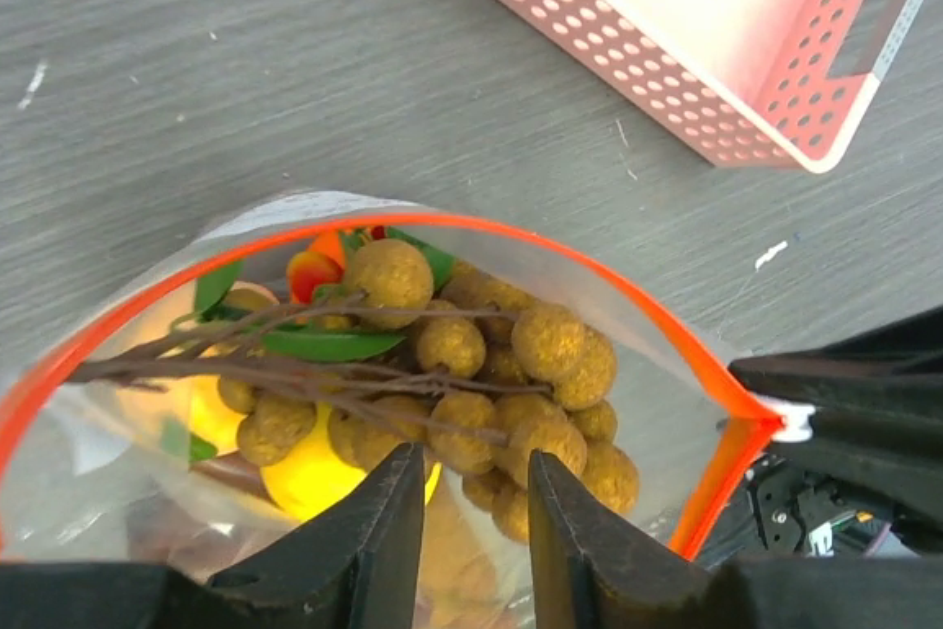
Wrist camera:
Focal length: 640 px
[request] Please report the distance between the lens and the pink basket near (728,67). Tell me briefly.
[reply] About 41.2 cm from the camera.
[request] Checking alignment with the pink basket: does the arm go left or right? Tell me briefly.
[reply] Right.
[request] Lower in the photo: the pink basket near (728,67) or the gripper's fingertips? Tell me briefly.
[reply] The gripper's fingertips are lower in the photo.
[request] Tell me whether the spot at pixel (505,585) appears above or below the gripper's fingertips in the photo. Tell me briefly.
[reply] In the photo, the spot at pixel (505,585) is below the gripper's fingertips.
